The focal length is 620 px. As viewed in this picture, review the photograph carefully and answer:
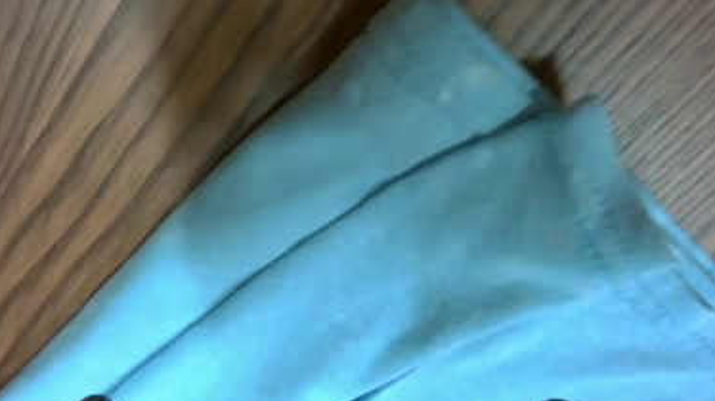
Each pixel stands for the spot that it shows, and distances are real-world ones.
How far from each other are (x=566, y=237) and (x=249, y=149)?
0.082m

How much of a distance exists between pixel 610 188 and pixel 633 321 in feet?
0.200

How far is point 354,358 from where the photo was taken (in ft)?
0.627

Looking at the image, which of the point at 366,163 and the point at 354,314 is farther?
the point at 354,314

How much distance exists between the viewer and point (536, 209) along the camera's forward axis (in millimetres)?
156

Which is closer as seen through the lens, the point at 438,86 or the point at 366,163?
the point at 438,86

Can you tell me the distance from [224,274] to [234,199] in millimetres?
25

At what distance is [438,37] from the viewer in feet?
0.433

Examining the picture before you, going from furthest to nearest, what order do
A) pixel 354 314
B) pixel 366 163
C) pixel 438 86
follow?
pixel 354 314 > pixel 366 163 > pixel 438 86

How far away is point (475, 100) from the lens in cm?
14.4

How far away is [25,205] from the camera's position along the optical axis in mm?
164

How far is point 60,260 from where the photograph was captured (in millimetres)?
173

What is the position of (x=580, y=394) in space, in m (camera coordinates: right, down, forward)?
(0.072, 0.063, 0.205)

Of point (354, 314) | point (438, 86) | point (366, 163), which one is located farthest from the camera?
point (354, 314)

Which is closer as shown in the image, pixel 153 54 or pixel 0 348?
pixel 153 54

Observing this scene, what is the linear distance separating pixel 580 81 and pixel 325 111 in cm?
6.3

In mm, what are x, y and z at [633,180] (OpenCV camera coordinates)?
(73, -5, 169)

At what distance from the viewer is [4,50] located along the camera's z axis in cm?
14.3

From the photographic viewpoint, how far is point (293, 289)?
0.180m

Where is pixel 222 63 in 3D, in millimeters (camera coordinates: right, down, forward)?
(-32, -33, 148)

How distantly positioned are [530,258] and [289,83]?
0.076 meters

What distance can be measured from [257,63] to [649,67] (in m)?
0.095

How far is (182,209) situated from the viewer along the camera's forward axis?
16.5cm
